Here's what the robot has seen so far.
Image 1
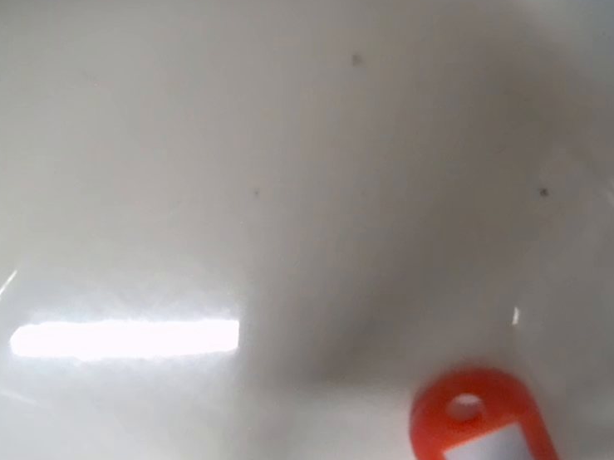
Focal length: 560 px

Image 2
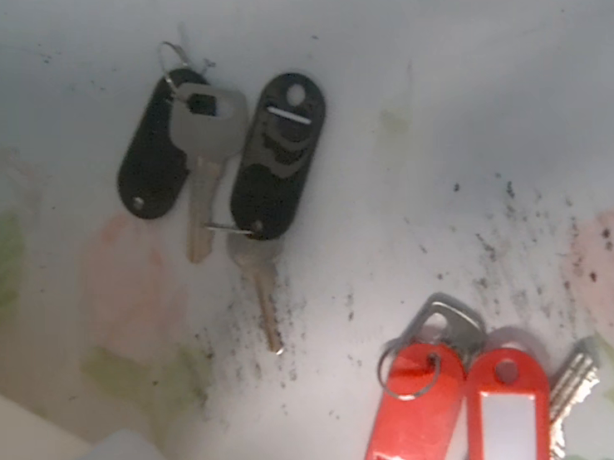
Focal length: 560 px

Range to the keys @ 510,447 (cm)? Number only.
15.1
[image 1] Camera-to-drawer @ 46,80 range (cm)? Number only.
9.2
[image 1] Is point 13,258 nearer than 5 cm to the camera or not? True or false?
false
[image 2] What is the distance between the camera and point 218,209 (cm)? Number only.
18.5
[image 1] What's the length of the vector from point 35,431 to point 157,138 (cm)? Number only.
5.9
